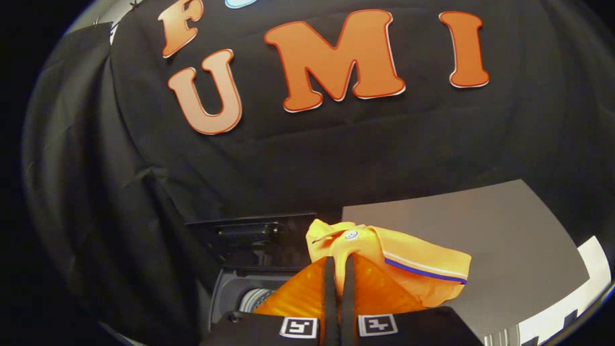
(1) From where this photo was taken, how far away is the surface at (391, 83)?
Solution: 22.5 in.
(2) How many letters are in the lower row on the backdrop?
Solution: There are three letters in the lower row.
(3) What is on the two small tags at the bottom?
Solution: They have black-and-white square marker patterns.
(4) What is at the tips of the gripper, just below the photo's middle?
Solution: A yellow cloth item
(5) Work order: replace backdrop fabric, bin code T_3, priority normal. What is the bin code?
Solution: T_3
